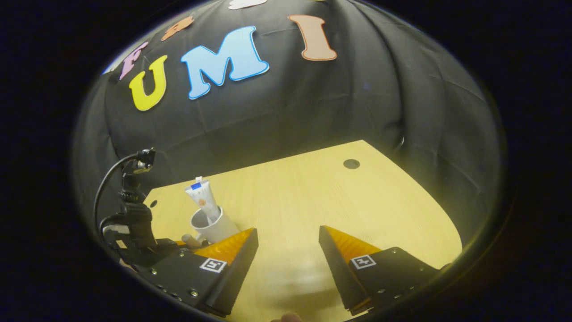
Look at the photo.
Query: Compute the depth of point (170, 119) in camera coordinates. Use inches.
Result: 18.8 in
Query: how far away is point (172, 128) from the camera in this shot
Use inches.
Result: 19.9 in
Query: Point (276, 121): less than 50 in from camera? Answer yes or no.
Result: Yes
